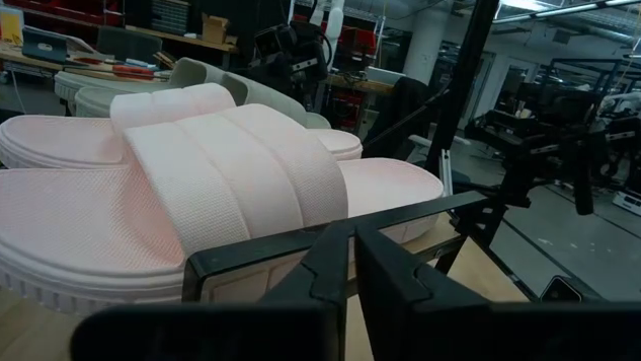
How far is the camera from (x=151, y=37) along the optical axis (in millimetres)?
2511

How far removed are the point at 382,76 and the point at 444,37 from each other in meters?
2.57

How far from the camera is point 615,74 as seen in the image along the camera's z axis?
4076mm

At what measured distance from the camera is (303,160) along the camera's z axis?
153 mm

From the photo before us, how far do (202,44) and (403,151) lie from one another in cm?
293.0

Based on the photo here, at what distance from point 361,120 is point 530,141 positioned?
3.08 meters

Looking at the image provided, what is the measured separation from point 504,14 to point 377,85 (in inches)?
124.43

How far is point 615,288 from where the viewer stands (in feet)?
7.20

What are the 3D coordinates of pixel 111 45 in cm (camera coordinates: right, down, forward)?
(-158.7, -102.9, 248.3)

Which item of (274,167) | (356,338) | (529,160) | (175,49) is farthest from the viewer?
(175,49)

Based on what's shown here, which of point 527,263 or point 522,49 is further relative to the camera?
point 522,49

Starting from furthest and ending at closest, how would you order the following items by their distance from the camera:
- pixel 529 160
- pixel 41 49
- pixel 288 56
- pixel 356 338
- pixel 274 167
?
1. pixel 41 49
2. pixel 529 160
3. pixel 288 56
4. pixel 356 338
5. pixel 274 167

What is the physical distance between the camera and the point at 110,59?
7.414 feet

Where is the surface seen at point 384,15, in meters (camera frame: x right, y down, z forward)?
(0.832, -2.144, 4.268)

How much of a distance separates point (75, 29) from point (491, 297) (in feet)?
16.41

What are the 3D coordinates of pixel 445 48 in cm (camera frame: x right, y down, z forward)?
(167.5, -177.6, 439.7)

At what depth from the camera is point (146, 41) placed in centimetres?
249.3

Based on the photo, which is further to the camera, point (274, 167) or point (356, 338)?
point (356, 338)

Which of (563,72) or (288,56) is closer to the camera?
(288,56)

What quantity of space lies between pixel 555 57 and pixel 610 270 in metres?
3.05

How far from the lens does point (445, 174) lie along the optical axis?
0.76 metres

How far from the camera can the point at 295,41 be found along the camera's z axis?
1.929 ft

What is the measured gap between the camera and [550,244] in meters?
2.69
